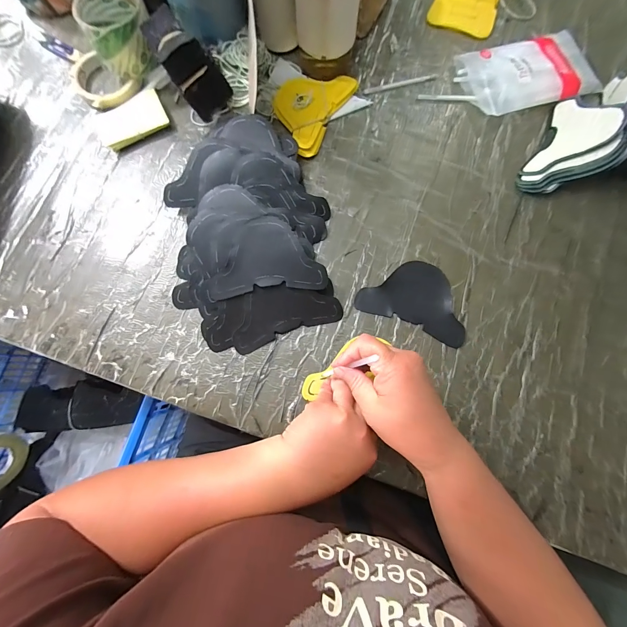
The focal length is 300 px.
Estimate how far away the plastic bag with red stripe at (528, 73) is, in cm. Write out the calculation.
Endpoints: (462, 89), (586, 60)
True span: about 18.3 cm
Span in the image = sqrt((586 - 462)^2 + (89 - 60)^2) = 127 px
Distance = focal length * true span / span in the image = 300 * 18.3 / 127 = 43.2 cm
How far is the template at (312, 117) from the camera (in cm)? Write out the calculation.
Endpoints: (349, 76), (300, 156)
True span: about 13.4 cm
Span in the image = sqrt((349 - 300)^2 + (156 - 76)^2) = 94 px
Distance = focal length * true span / span in the image = 300 * 13.4 / 94 = 42.8 cm
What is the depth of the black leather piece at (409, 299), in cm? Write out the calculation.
Endpoints: (357, 292), (465, 336)
True span: about 14.5 cm
Span in the image = sqrt((465 - 357)^2 + (336 - 292)^2) = 117 px
Distance = focal length * true span / span in the image = 300 * 14.5 / 117 = 37.2 cm
